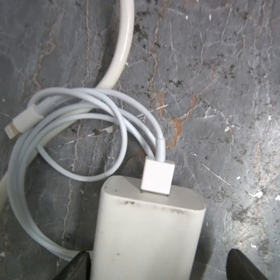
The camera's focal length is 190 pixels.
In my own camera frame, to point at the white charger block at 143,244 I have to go up.
